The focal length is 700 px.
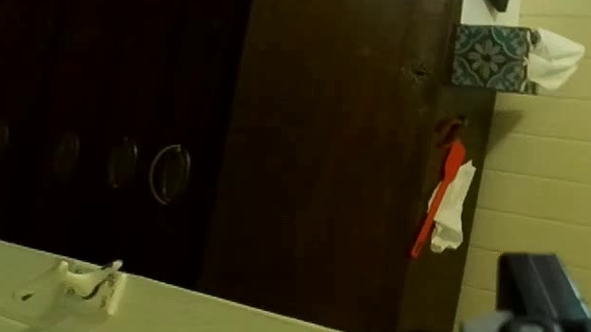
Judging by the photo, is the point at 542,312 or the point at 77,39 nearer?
the point at 542,312

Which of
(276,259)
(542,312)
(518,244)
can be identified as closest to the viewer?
(542,312)

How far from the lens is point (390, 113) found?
3.823 feet

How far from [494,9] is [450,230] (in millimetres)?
445

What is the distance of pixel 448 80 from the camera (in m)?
1.229

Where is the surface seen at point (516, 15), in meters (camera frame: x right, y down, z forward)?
(0.457, -0.312, 1.429)

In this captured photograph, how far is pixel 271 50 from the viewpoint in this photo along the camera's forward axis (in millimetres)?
1130

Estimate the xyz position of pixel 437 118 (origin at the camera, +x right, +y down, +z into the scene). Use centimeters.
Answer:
(24.9, -8.3, 121.2)

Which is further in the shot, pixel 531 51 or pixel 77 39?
pixel 77 39

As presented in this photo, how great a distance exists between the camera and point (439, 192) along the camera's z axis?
1239 mm

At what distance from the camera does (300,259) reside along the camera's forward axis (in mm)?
1123

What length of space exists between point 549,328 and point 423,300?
3.727ft

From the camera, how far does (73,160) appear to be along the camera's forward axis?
4.347 ft

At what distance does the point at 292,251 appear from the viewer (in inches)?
44.13

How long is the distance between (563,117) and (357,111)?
0.473 meters

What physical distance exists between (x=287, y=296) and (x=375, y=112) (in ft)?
1.081

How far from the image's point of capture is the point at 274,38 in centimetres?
113.3

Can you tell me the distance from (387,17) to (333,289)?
1.494 feet

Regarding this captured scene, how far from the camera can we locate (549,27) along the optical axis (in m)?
1.408

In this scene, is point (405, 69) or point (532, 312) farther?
point (405, 69)

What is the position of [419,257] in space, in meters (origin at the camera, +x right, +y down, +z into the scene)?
(0.213, 0.157, 1.186)

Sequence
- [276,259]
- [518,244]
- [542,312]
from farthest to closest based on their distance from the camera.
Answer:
[518,244] → [276,259] → [542,312]

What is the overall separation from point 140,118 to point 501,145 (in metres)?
0.695
